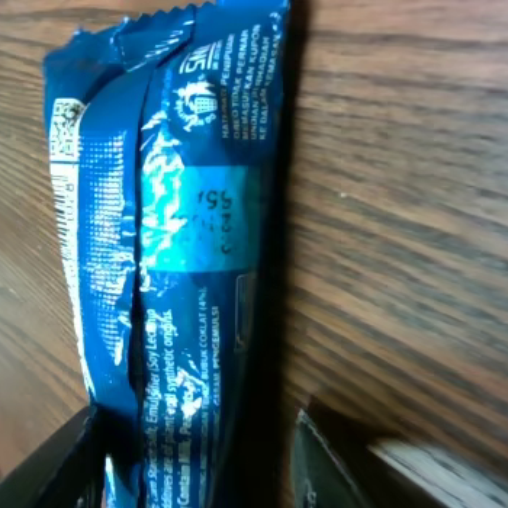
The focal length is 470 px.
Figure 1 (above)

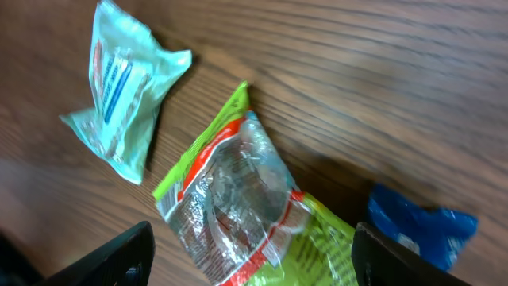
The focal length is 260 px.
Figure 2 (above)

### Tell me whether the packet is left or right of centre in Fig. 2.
Left

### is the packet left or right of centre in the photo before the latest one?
Left

